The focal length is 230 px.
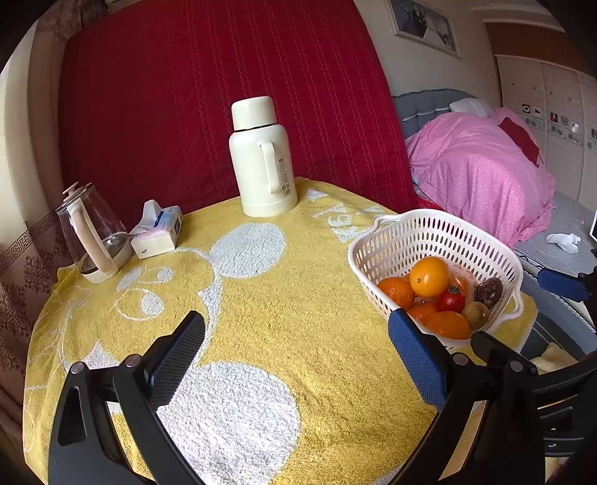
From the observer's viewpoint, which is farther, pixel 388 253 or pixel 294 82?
pixel 294 82

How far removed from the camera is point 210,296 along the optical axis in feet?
0.958

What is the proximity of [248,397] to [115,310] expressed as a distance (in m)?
0.271

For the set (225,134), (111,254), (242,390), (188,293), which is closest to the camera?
(242,390)

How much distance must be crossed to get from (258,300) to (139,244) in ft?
0.961

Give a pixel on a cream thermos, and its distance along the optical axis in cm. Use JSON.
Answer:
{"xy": [261, 157], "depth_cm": 40.2}

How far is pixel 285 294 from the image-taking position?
0.279 m

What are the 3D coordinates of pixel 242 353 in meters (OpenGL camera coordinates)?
(-0.055, -0.110, -0.215)

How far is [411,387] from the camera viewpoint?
15.5 cm

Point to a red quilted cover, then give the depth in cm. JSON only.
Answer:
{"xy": [223, 75], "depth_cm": 76.0}

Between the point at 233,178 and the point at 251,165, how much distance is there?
53.2cm

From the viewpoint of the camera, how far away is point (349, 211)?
17.06 inches

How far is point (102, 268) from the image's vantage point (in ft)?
1.018

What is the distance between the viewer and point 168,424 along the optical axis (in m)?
0.144

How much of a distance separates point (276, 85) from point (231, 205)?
693 mm

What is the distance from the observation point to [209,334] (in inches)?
9.38

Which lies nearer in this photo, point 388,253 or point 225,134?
point 388,253

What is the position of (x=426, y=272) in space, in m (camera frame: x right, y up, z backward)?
(0.111, -0.022, -0.173)

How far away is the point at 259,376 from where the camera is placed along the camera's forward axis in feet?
0.626

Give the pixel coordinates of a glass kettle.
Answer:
[93,234]

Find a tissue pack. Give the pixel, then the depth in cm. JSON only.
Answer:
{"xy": [159, 231], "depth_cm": 38.4}
